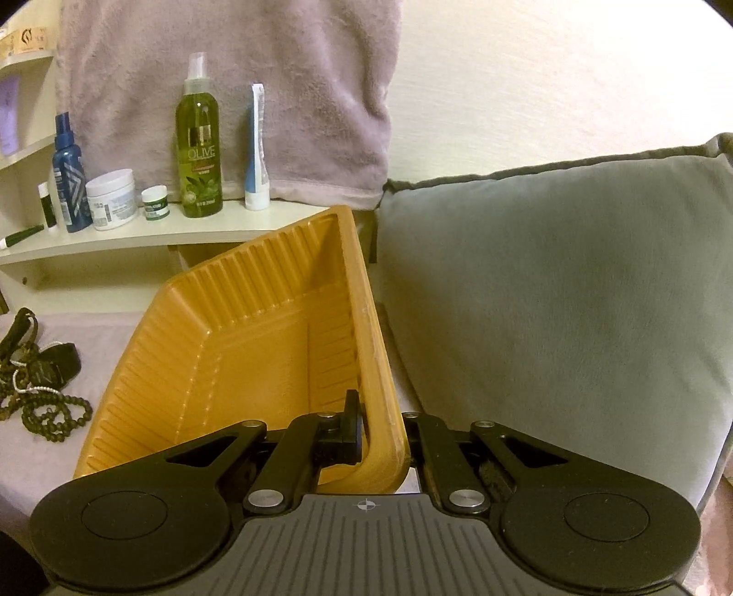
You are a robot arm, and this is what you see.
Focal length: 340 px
1. Work out how far the mauve towel near (229, 69) is from the camera's viewpoint. [mm] Roughly is fine. Answer in JSON.
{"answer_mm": 265}
2. Along the viewing direction, how far away is pixel (573, 353) in mm? Roughly is fine. Answer in JSON.
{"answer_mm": 166}
3. the grey cushion near (573, 298) or the white-and-blue tube near (255, 147) nearer to camera
Answer in JSON.
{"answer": "grey cushion"}
4. Tell me the distance from the camera to pixel (458, 292). [mm] Roughly is fine. Answer in JSON.
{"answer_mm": 232}
5. Say the depth of the green spray bottle near (199, 151). [mm] Roughly is fine. Answer in JSON.
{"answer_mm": 283}
6. How far off is pixel (198, 393) from whoever took this picture in mm? Roughly is fine. Answer in JSON.
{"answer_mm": 237}
7. What's the z-distance of the shelf near (138, 239) from the camera in mm? Roughly is fine. Answer in JSON.
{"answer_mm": 293}
8. Of the two, pixel (488, 428) and pixel (439, 397), which one is farther back? Answer in JSON.
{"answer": "pixel (439, 397)"}
